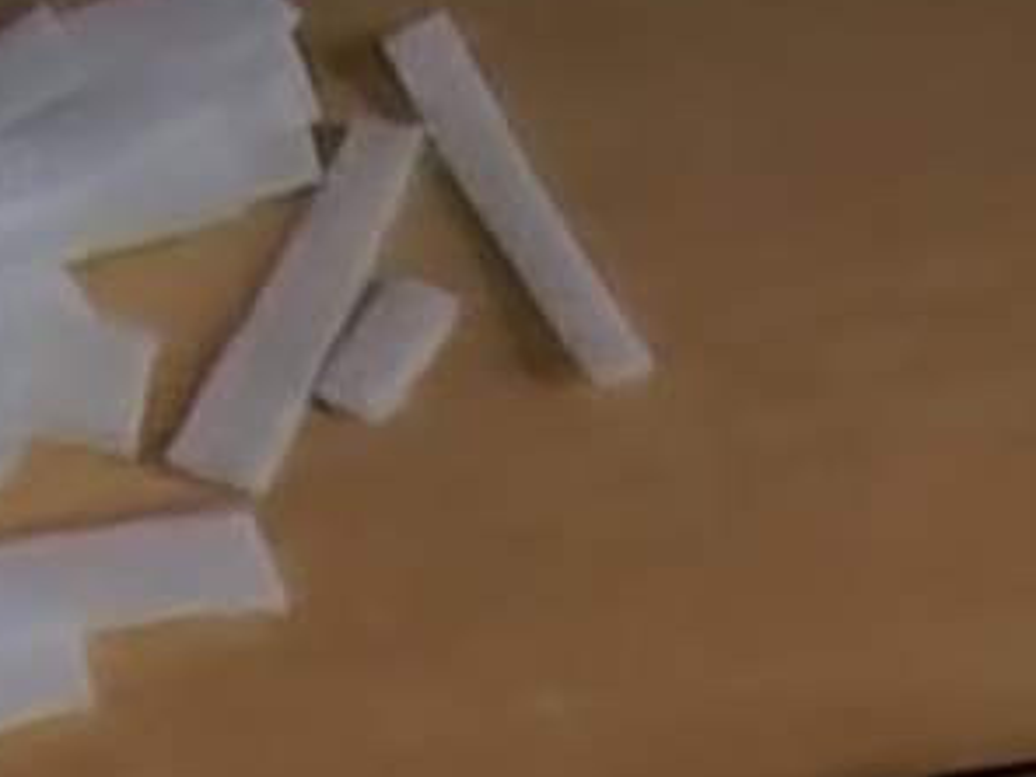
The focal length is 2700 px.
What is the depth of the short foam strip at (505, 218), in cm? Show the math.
Edges: (408, 23), (621, 386)
Physical size ≈ 8.7 cm
Apparent size = √((621 − 408)² + (386 − 23)²) = 421 px
Depth = focal length × physical size / apparent size = 2700 × 8.7 / 421 = 55.8 cm
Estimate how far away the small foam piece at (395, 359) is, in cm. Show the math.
Edges: (430, 283), (346, 415)
Physical size ≈ 3.1 cm
Apparent size = √((430 − 346)² + (415 − 283)²) = 156 px
Depth = focal length × physical size / apparent size = 2700 × 3.1 / 156 = 53.7 cm
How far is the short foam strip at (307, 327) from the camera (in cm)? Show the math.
Edges: (391, 121), (211, 483)
Physical size ≈ 8.3 cm
Apparent size = √((391 − 211)² + (483 − 121)²) = 404 px
Depth = focal length × physical size / apparent size = 2700 × 8.3 / 404 = 55.5 cm
